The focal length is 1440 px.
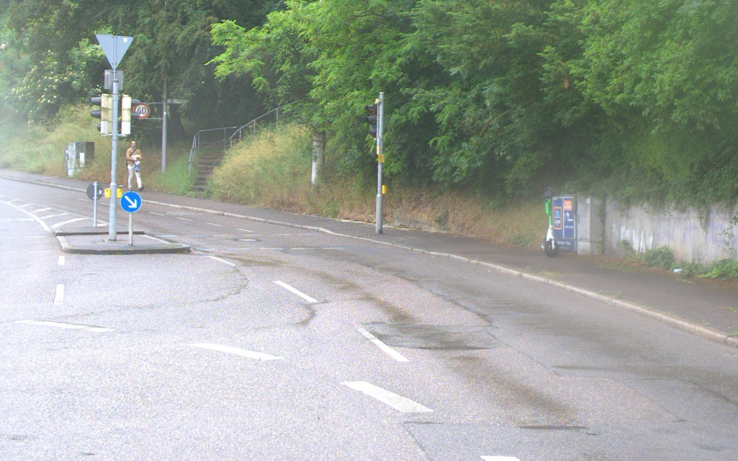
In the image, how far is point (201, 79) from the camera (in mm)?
51227

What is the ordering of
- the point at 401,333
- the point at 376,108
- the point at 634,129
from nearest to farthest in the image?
the point at 401,333 < the point at 634,129 < the point at 376,108

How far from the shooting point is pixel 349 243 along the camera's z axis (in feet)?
104

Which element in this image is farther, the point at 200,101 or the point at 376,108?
the point at 200,101

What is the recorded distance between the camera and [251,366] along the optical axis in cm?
1246

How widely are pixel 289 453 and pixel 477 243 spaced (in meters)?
22.2

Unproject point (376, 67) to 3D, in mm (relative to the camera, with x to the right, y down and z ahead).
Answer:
(170, -3980, 35238)

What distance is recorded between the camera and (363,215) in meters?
38.4

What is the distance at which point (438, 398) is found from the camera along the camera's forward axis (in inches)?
425

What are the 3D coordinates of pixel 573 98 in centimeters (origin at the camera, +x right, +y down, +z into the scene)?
(367, -235, 2579)

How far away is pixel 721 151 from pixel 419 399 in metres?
12.2

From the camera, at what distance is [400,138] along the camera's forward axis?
35.3m

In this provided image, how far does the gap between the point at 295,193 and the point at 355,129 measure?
5.54 metres

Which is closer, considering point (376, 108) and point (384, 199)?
point (376, 108)

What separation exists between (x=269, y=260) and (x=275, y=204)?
17695 millimetres

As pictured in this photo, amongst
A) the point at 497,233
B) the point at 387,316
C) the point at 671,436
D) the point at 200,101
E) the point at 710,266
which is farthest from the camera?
the point at 200,101

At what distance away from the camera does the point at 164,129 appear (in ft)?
181

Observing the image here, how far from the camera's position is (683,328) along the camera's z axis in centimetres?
1616

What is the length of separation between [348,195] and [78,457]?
3206 cm

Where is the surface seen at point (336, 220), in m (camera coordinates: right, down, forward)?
(-0.85, -0.27, 38.00)

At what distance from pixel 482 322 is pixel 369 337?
214 cm

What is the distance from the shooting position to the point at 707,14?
18493 millimetres
